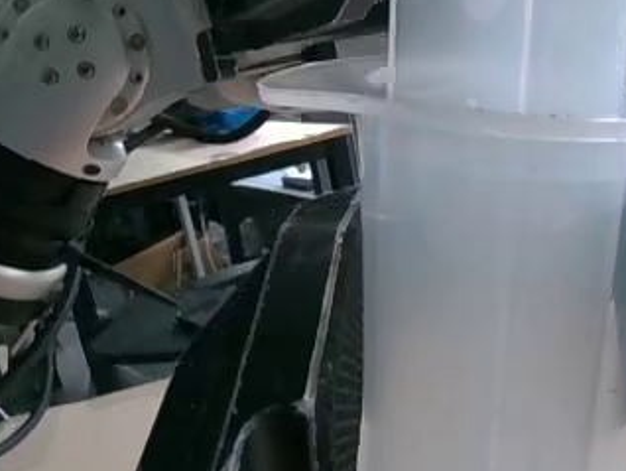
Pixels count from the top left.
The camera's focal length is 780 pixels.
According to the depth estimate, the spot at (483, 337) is 83 millimeters from the camera.
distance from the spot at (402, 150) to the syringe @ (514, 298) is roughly 20 millimeters
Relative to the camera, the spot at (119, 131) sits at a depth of 263 millimeters.
